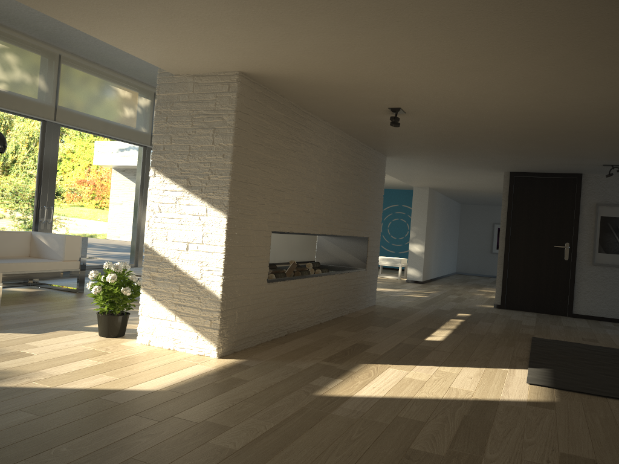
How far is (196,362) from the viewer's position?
347 cm

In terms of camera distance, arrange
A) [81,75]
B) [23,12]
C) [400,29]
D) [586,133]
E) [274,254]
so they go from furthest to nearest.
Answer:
[274,254] → [81,75] → [23,12] → [586,133] → [400,29]

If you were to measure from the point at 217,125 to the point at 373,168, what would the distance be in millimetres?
3190

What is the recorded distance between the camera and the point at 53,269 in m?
5.78

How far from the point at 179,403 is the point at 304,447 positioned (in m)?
0.77

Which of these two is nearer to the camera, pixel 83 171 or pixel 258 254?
pixel 258 254

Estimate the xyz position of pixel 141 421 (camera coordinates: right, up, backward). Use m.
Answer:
(-0.76, -0.88, -2.40)

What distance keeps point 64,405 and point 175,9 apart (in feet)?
6.52

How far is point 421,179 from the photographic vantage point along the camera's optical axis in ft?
31.2

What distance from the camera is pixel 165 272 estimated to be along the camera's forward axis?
382 centimetres

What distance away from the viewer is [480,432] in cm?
259

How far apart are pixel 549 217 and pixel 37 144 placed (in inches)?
272

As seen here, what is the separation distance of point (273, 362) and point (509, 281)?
5.04 meters

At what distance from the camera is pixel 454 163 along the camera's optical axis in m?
7.20

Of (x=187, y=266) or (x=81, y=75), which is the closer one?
(x=187, y=266)

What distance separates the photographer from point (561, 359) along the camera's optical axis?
14.4ft

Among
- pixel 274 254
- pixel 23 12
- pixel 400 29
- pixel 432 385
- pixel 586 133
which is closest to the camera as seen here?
pixel 400 29

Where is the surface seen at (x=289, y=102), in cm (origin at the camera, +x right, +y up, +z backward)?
(-16, 100, -437)

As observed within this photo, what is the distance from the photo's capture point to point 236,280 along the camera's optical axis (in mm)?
3793

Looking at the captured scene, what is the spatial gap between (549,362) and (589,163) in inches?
124

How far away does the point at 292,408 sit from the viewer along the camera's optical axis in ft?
8.95

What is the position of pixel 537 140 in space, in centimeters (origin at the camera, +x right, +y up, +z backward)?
(223, 83, -523)

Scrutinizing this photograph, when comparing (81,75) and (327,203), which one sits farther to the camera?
(81,75)
